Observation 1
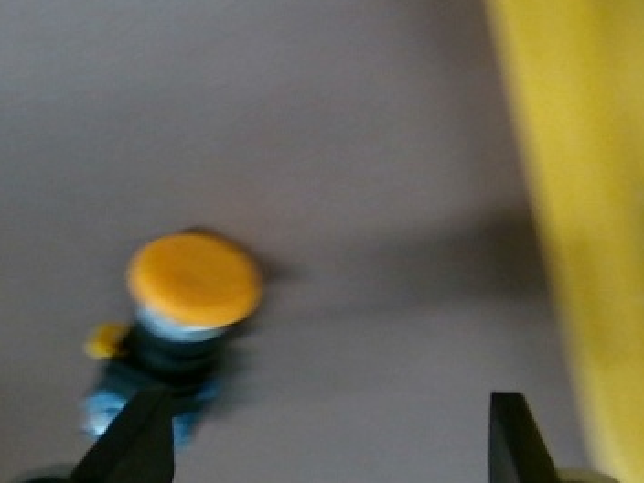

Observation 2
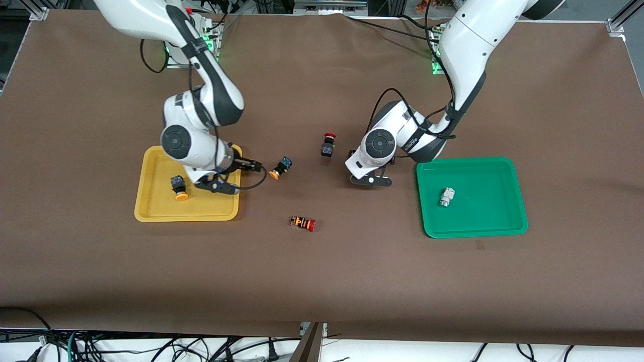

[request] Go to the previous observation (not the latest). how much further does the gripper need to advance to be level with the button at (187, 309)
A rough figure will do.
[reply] 61 mm
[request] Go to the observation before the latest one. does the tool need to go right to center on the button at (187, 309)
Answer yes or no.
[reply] no
